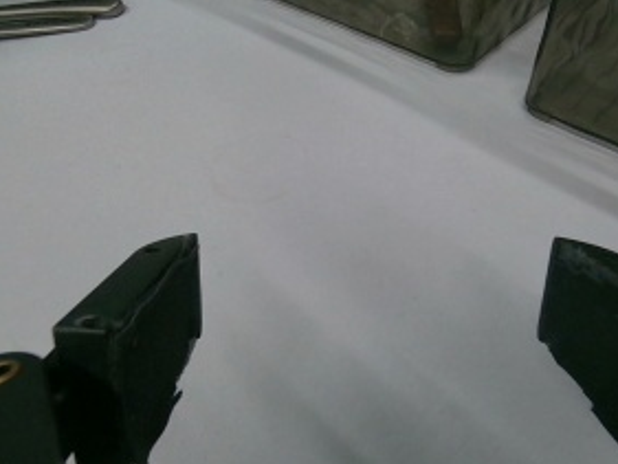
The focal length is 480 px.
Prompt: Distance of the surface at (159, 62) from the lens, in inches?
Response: 9.8 in.

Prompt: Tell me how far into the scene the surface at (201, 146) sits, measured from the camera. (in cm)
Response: 20.3 cm.

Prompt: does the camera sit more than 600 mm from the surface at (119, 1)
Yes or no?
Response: No.

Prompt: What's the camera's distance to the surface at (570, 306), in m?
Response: 0.087 m.

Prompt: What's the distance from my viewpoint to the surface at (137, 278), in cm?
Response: 7.7 cm.

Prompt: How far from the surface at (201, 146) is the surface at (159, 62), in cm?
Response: 7.7 cm.

